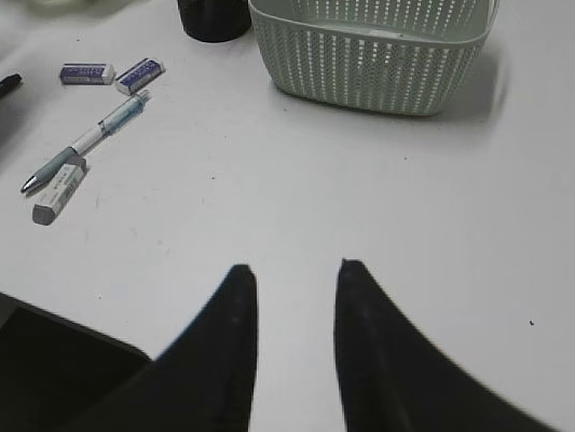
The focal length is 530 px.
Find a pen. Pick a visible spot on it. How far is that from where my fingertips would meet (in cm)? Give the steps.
Where the fingertips would meet: pixel (297, 305), depth ~ 12.1 cm
Pen: pixel (132, 108), depth ~ 48.9 cm
Forward = object depth - fingertip depth = 48.9 - 12.1 = 36.8 cm
Right of the fingertips ~ -15.6 cm
Down from the fingertips ~ -10.4 cm
Total distance = sqrt(forward**2 + right**2 + down**2) = sqrt(36.8**2 + (-15.6)**2 + (-10.4)**2) = 41.3 cm
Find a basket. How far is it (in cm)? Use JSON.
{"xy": [330, 18], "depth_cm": 56.8}
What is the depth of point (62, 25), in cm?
58.0
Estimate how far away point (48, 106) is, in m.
0.501
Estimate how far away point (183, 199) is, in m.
0.429
